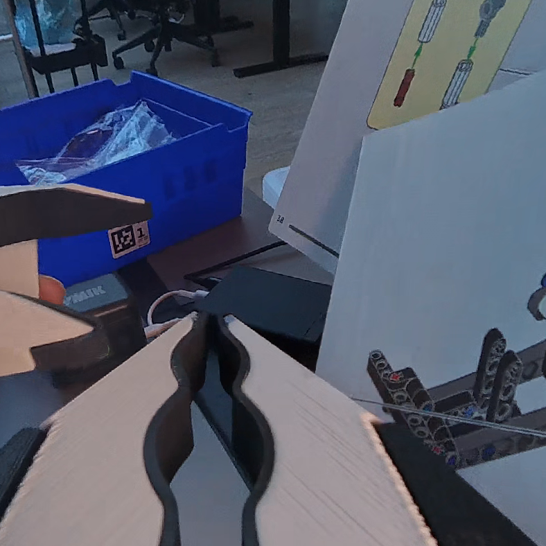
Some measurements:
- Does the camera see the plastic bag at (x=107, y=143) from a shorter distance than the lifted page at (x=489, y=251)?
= no
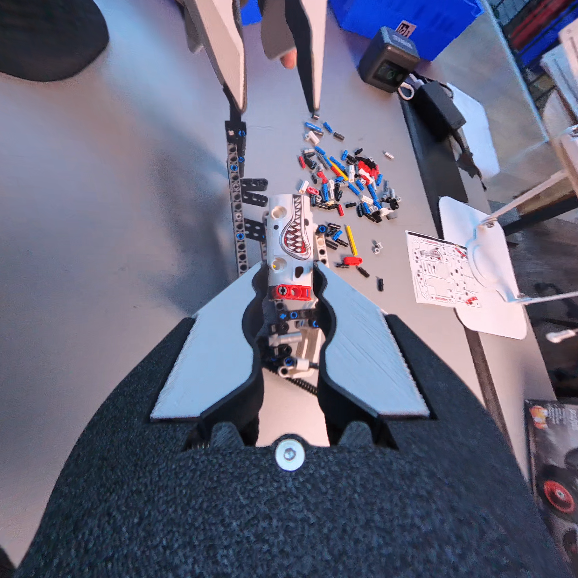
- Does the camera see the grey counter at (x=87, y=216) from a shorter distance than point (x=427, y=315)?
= yes
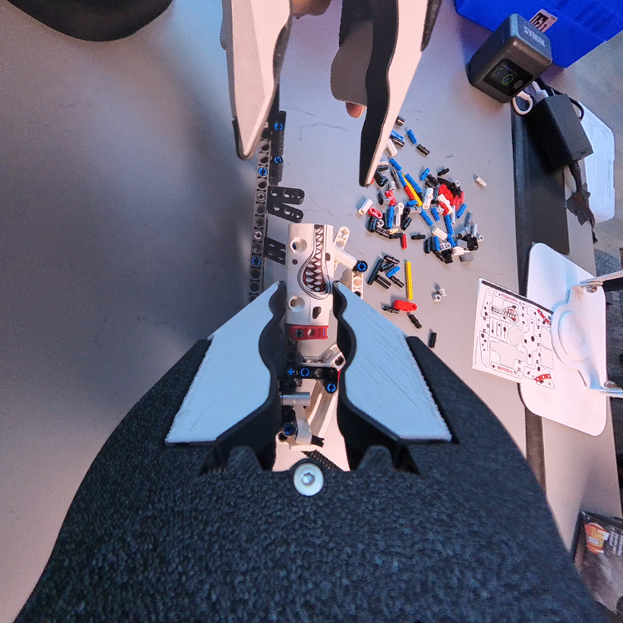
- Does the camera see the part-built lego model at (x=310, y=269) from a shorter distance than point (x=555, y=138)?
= yes
